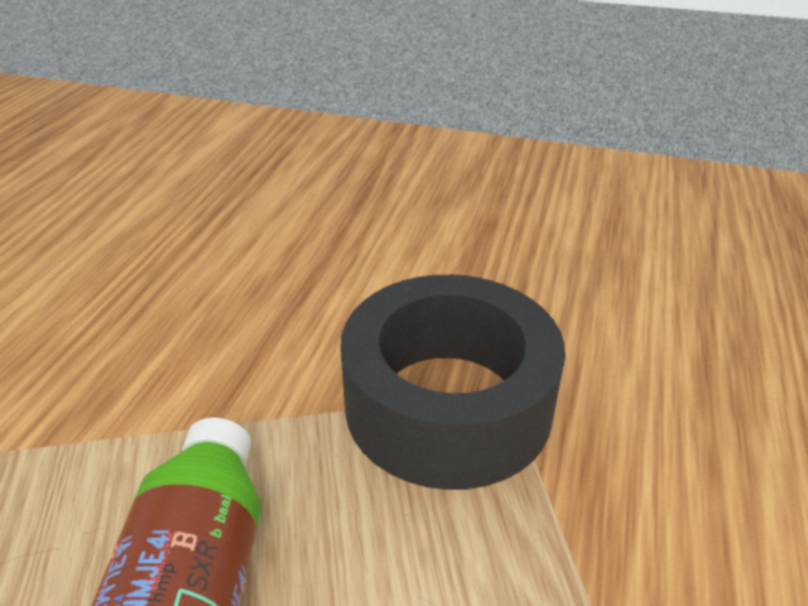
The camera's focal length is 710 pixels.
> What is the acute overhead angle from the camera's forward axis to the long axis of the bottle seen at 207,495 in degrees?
2
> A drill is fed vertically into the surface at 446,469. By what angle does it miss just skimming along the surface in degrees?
0
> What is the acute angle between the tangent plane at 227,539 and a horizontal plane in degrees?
53
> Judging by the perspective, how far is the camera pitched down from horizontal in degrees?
38
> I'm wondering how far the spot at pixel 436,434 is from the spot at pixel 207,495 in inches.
4.1
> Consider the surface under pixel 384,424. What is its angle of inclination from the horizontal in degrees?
90
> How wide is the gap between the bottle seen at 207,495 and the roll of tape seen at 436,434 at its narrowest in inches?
2.1
